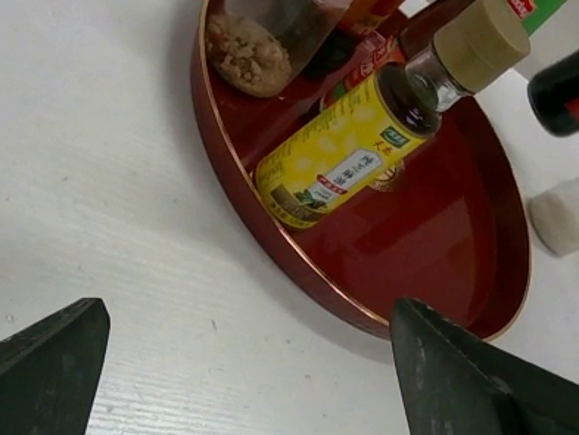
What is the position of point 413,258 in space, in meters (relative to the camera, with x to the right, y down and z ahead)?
(0.081, 0.028, 0.383)

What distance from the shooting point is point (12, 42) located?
0.866ft

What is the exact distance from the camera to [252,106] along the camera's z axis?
1.146 ft

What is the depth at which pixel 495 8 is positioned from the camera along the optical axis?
21.8cm

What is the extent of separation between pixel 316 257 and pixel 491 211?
21.8 cm

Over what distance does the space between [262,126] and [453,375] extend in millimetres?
264

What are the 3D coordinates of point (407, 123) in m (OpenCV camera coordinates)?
(0.048, -0.038, 0.240)

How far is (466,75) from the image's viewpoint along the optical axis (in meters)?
0.222

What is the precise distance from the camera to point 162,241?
0.267m

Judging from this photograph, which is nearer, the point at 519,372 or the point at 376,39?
the point at 519,372

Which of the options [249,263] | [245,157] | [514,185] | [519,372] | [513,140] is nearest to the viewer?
[519,372]

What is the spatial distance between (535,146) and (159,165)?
0.475 meters

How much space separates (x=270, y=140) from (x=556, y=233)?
0.312 metres

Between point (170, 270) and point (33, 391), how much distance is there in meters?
0.162

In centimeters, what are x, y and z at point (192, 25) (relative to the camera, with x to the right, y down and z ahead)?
(-5.9, -11.6, 35.2)

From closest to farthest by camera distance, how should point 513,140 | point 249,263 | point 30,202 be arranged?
point 30,202, point 249,263, point 513,140

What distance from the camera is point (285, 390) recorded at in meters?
0.273

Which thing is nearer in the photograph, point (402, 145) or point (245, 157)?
point (402, 145)

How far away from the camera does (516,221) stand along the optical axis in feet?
1.516

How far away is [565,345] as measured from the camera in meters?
0.471

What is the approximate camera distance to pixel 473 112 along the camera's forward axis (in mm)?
504

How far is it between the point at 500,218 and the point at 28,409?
43.3 centimetres
